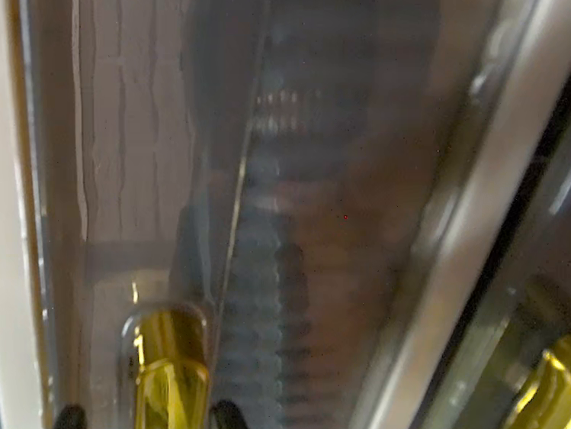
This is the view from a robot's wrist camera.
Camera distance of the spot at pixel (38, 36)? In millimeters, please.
56 mm or so.
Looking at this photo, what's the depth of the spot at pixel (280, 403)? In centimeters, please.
Depth: 10.9 cm.
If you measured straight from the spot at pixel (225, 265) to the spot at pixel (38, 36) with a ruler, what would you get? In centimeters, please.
Looks like 4.5 cm.
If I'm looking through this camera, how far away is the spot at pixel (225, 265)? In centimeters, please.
Estimated at 8.5 cm.
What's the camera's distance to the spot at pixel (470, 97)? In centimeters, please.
Maybe 8.1 cm.
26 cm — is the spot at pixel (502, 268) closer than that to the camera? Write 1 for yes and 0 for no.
1
